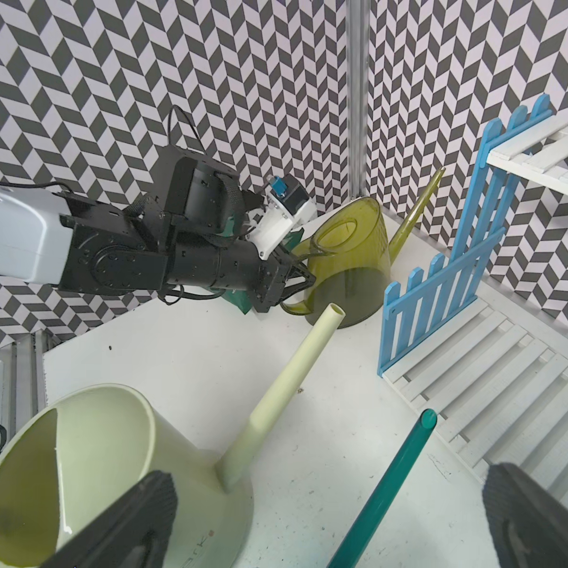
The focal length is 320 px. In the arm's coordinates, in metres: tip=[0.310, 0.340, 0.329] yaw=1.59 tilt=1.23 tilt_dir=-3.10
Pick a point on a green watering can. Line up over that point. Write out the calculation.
Green watering can: pixel (350, 255)
Going straight down, the gripper lands: below the picture
Gap right in the picture ≈ 0.053 m
Gap up in the picture ≈ 0.334 m
Picture right, in the arm's axes = (cos(yaw), sin(yaw)) = (cos(1.59), sin(1.59)) = (-0.019, 1.000)
Picture up, in the arm's axes = (-sin(yaw), cos(yaw)) = (-1.000, -0.019)
Move = gap right × picture right + gap up × picture up = 0.053 × (-0.019, 1.000) + 0.334 × (-1.000, -0.019) = (-0.335, 0.047) m
New position = tip + move = (0.310, 0.340) + (-0.335, 0.047) = (-0.025, 0.387) m
Distance to move = √((-0.335)² + 0.047²) = 0.338 m
Lined up before the move (within 0.02 m)? 0.338 ≥ 0.02, so no
